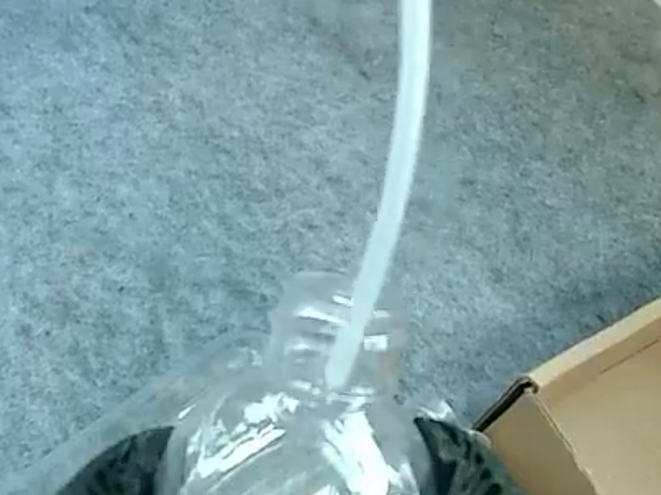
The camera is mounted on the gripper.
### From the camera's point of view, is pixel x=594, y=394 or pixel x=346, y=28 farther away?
pixel x=346, y=28

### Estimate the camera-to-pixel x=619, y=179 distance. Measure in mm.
343

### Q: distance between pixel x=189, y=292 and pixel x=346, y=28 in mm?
169

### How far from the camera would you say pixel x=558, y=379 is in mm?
224

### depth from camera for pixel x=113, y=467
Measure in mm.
106

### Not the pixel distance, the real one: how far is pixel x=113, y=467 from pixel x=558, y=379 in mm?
155

